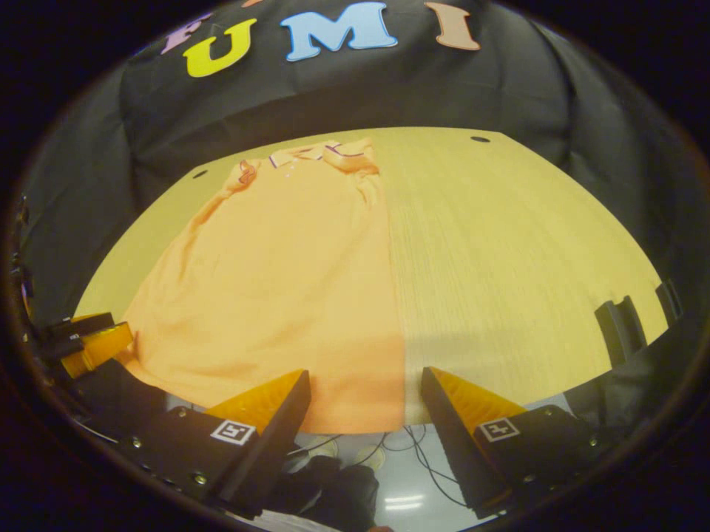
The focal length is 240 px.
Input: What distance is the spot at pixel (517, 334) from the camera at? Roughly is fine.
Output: The depth of the spot at pixel (517, 334) is 15 centimeters.
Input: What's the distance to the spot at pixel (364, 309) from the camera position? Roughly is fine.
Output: The spot at pixel (364, 309) sits 19 centimeters from the camera.
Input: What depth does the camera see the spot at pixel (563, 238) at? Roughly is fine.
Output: Relative to the camera, the spot at pixel (563, 238) sits at a depth of 20 centimeters.
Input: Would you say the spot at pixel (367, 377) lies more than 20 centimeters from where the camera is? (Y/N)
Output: N
